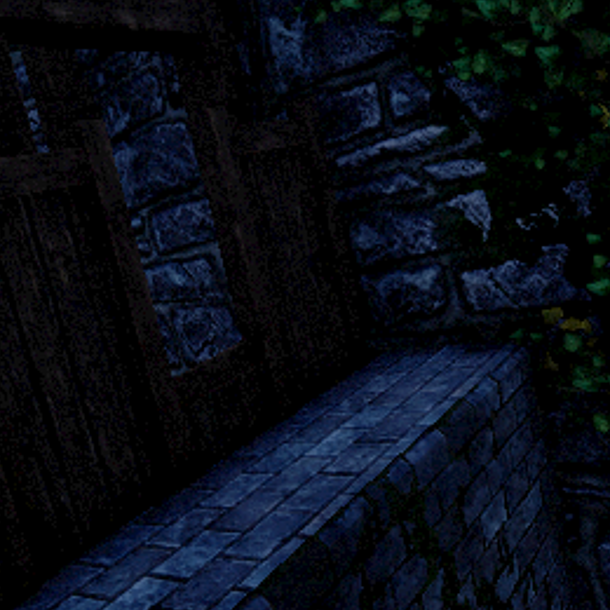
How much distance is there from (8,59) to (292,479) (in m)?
2.41

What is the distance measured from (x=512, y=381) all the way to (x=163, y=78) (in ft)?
11.3

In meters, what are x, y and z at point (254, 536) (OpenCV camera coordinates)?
(-0.20, 0.87, 2.76)

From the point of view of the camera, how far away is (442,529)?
11.5ft

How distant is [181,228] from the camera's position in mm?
6221

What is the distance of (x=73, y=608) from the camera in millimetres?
2410

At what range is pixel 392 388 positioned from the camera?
441cm

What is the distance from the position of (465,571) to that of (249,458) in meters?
1.13

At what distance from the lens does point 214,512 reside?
10.0ft

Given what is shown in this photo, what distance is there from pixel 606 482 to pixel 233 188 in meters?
2.81

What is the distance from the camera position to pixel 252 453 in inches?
147

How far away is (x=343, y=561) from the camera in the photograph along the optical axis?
9.03 ft

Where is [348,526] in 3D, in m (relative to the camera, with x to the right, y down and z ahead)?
(0.15, 0.84, 2.81)

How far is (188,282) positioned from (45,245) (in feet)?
11.0

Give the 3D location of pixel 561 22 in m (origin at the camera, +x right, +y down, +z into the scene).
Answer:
(1.19, -1.35, 4.27)

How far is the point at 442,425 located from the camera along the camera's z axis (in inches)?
145

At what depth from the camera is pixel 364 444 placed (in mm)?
3553
